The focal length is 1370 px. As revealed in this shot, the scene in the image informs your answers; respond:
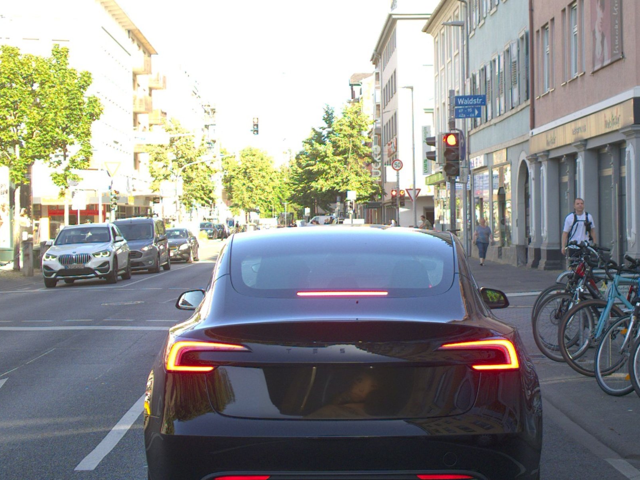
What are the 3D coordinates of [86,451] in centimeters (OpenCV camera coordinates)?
(-154, 138, 905)

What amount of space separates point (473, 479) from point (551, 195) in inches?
1330

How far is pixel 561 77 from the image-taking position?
124ft

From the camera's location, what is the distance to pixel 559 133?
37.1 m

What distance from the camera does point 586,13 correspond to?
3404 cm

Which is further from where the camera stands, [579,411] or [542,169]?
[542,169]

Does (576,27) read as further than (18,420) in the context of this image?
Yes

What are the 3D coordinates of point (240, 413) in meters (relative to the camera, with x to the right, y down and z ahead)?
(-0.33, 0.71, 5.69)

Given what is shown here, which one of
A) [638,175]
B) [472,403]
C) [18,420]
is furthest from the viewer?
[638,175]

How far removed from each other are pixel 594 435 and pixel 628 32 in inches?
806

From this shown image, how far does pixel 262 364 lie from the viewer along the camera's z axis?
583 cm

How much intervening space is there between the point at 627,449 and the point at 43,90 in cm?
3843

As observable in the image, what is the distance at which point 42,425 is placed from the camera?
398 inches

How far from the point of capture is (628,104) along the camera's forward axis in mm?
28693

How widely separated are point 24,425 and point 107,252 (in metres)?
24.8

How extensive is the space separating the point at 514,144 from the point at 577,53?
1094 cm

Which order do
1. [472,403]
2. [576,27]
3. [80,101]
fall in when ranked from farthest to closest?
[80,101]
[576,27]
[472,403]

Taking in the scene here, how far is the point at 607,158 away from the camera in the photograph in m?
32.2

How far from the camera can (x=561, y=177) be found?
37181mm

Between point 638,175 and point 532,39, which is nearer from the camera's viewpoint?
point 638,175

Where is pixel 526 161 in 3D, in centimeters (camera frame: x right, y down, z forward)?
(654, -248, 4325)

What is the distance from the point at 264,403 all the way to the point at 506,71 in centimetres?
4297

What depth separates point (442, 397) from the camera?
568 centimetres
